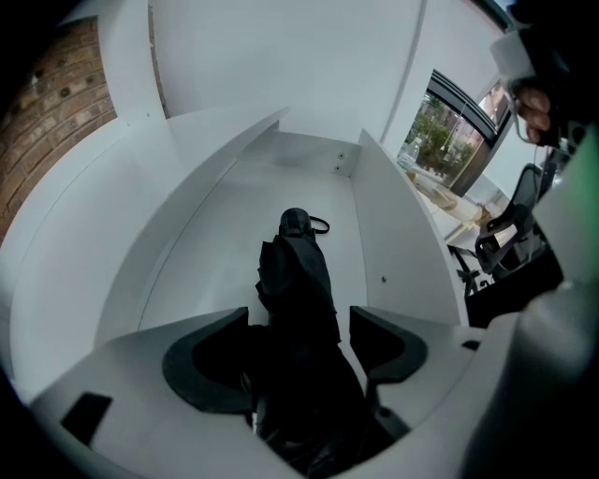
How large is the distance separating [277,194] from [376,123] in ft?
1.922

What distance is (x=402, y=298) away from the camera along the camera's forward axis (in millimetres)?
102

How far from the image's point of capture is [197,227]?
0.196 meters

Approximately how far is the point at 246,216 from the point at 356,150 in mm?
264

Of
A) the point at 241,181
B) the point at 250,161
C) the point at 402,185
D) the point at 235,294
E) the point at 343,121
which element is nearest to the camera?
the point at 402,185

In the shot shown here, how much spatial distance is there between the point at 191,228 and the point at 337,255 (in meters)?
0.228

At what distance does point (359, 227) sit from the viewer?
222mm

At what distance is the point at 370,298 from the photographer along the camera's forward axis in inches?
6.07

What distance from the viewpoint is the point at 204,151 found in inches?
3.10

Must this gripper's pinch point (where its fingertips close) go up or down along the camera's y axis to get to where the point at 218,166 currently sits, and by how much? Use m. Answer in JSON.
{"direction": "up", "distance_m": 0.107}

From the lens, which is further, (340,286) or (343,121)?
(343,121)

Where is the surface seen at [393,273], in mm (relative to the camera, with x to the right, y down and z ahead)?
(95, 35, 123)

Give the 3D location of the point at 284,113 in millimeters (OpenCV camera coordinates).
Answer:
(-28, -240, 218)

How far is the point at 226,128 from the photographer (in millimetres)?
109

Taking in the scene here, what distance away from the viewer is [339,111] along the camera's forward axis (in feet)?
1.463

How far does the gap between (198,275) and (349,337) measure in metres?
0.197

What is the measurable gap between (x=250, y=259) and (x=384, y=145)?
2.380ft

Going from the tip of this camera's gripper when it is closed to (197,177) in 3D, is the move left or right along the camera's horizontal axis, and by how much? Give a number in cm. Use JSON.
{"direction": "left", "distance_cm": 7.0}

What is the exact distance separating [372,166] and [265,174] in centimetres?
21.0

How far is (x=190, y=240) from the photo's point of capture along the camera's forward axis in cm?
18.1

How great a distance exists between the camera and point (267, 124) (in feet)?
0.527

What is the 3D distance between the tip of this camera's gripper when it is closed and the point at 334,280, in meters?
0.073

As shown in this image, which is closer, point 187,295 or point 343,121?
point 187,295

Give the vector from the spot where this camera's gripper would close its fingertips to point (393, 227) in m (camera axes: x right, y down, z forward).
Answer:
(0.094, -0.065, 0.025)

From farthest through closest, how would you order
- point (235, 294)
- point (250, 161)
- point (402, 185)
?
point (250, 161)
point (235, 294)
point (402, 185)

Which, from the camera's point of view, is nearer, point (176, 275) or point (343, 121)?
point (176, 275)

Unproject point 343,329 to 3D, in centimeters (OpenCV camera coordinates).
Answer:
(5.0, 10.3, 13.9)
